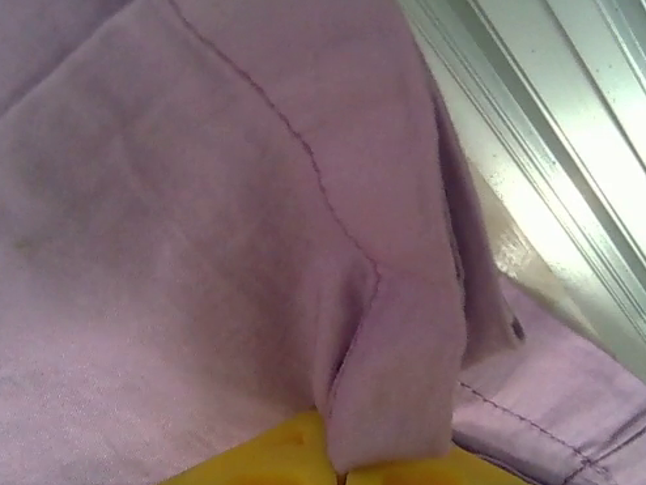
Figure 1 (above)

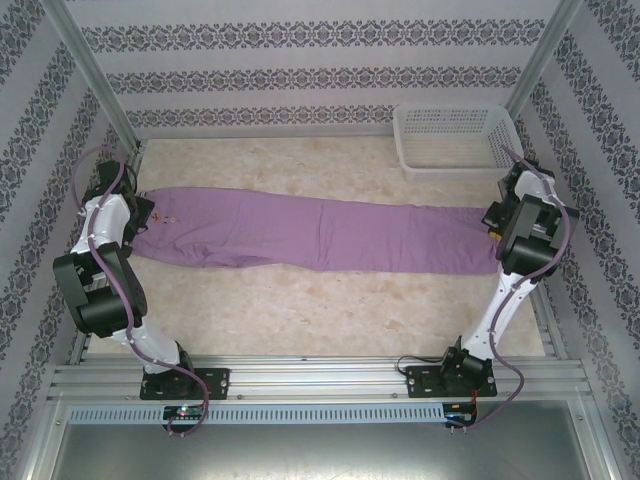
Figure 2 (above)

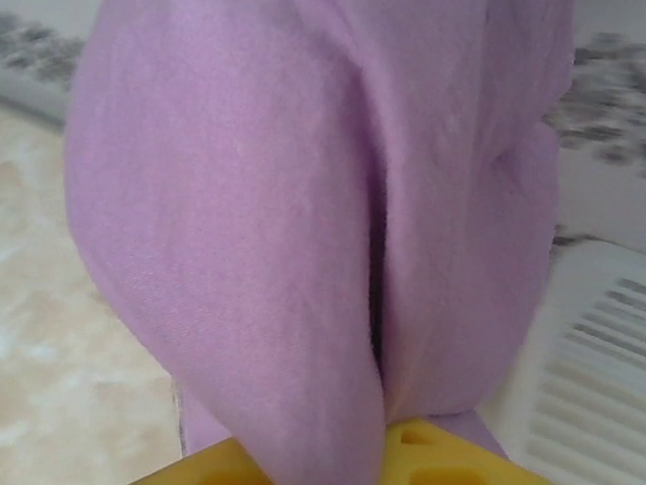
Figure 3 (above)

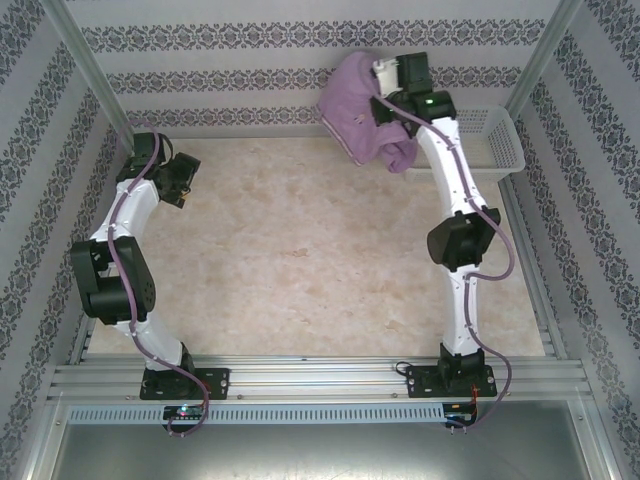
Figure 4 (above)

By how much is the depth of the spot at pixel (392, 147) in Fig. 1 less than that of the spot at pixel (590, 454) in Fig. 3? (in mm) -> 280 mm
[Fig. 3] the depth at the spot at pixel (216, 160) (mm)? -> Around 63 mm
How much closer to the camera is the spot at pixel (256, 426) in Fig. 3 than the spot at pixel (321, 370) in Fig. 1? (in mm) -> 25 mm
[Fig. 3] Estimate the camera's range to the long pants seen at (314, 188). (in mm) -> Around 62 mm
